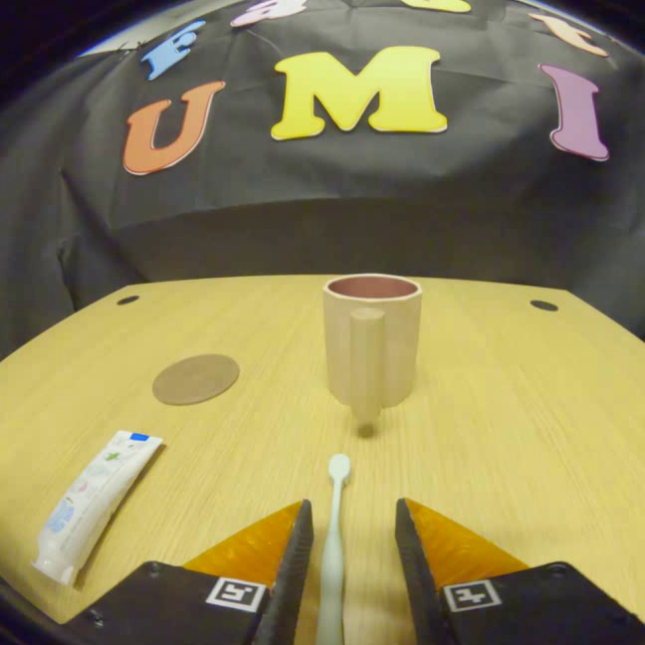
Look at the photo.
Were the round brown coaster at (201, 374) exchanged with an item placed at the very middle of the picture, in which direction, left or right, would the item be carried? Left
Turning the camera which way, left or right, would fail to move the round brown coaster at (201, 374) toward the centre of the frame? Right
